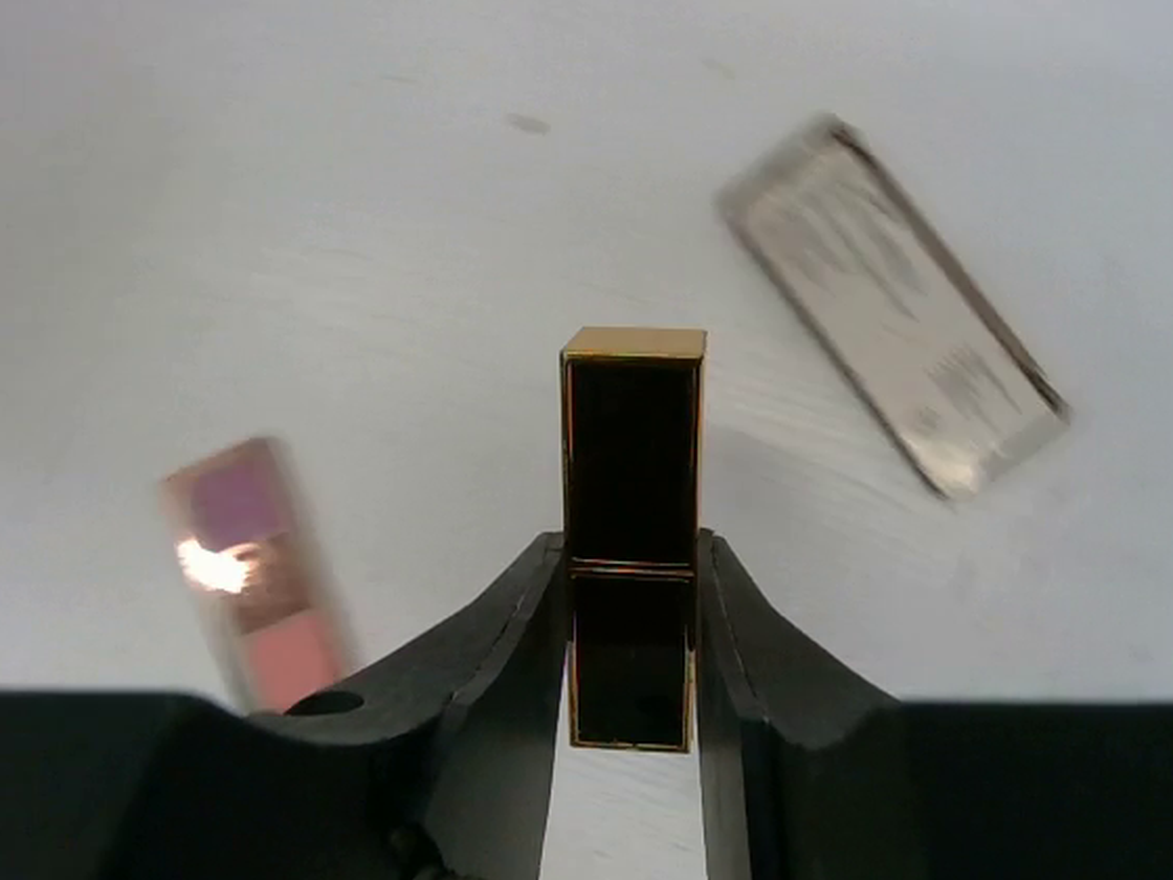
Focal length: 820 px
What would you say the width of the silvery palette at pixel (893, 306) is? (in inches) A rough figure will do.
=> approx. 2 inches
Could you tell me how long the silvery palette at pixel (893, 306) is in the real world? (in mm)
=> approx. 141 millimeters
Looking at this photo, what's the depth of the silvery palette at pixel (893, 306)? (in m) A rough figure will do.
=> approx. 0.28 meters
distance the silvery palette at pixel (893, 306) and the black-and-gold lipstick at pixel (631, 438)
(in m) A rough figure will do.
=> approx. 0.18 meters
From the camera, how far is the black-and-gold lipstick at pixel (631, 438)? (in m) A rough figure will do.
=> approx. 0.13 meters
